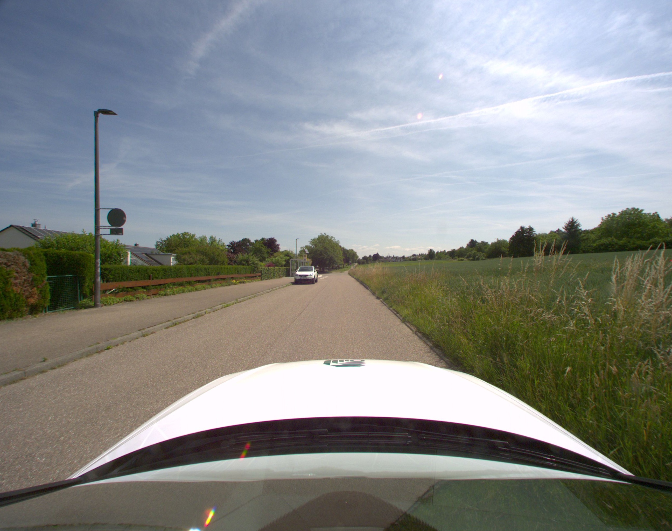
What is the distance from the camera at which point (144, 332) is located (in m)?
5.55

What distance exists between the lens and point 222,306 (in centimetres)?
923

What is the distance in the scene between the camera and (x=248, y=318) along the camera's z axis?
24.4ft

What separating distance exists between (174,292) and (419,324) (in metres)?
11.3

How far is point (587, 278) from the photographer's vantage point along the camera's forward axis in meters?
5.78

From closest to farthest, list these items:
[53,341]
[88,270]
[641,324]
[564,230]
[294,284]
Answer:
1. [641,324]
2. [53,341]
3. [88,270]
4. [294,284]
5. [564,230]

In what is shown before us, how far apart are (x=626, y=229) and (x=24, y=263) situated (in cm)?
10654

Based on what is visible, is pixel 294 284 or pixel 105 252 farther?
pixel 294 284

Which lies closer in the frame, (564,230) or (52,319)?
(52,319)

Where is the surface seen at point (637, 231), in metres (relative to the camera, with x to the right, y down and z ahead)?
(79.73, -8.48, 67.54)

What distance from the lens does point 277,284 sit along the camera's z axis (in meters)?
20.0

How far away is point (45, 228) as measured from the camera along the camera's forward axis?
27.1 metres

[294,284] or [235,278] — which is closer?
[235,278]

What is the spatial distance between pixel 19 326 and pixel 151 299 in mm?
4281

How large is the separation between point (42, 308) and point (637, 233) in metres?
107

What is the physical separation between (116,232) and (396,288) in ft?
31.5

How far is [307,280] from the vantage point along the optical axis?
2200 cm

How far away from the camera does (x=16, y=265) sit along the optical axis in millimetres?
6287

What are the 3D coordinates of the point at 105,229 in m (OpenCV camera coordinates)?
(-7.41, -1.08, 7.91)

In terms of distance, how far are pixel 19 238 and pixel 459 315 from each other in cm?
3780

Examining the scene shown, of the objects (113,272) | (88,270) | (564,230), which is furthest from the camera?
(564,230)

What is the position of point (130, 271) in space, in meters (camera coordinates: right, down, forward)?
(-8.12, 0.30, 9.70)

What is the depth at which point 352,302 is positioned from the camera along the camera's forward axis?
1037 cm
